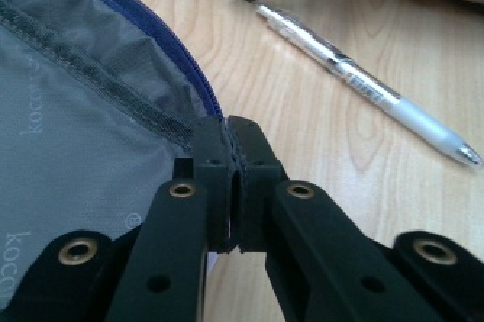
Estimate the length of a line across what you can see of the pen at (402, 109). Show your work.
Real span ≈ 14.9 cm
Edges: (257, 5), (481, 166)
Apparent span = √((481 - 257)² + (166 - 5)²) = 276 px
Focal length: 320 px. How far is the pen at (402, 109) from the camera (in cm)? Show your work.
Distance = focal length × real span / apparent span = 320 × 14.9 / 276 = 17.3 cm
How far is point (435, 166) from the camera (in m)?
0.167
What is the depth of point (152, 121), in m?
0.148
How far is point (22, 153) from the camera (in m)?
0.131
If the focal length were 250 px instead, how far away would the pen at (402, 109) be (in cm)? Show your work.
Distance = focal length × real span / apparent span = 250 × 14.9 / 276 = 13.5 cm
